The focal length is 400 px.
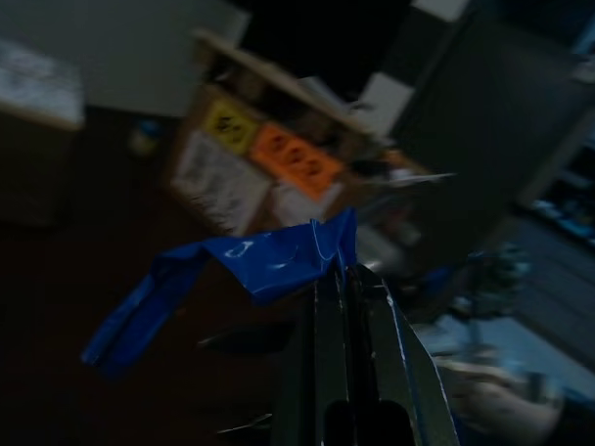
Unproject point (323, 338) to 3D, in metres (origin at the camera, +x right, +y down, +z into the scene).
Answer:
(0.005, 0.022, 0.077)

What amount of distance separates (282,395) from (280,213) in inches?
17.77

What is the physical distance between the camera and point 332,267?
0.110m

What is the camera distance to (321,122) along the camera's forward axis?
51.1 centimetres

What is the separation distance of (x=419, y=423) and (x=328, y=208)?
0.428m

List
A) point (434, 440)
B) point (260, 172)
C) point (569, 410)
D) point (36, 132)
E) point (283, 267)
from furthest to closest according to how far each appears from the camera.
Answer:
1. point (260, 172)
2. point (36, 132)
3. point (569, 410)
4. point (283, 267)
5. point (434, 440)

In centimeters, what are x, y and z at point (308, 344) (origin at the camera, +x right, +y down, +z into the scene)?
(0.2, 2.4, 7.9)

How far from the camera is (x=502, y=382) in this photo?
28.5 centimetres

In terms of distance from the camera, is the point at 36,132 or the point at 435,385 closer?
the point at 435,385

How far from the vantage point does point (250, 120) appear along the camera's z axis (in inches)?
20.83

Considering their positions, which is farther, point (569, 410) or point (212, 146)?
point (212, 146)

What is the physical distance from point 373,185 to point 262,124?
16.4 cm

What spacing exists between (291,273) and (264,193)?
0.424 m

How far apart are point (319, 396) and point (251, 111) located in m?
0.499

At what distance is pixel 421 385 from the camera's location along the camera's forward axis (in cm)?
7.0

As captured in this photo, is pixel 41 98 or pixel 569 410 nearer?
pixel 569 410

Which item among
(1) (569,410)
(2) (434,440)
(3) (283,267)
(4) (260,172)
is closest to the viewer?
(2) (434,440)

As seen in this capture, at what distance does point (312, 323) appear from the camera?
8.3cm

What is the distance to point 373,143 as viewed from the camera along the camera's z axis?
50.4 cm

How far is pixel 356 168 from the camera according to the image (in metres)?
0.515

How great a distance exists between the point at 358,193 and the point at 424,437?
43.3cm

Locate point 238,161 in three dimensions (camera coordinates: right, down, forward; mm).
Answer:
(-80, -83, 543)

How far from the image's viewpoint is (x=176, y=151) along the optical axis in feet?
1.930
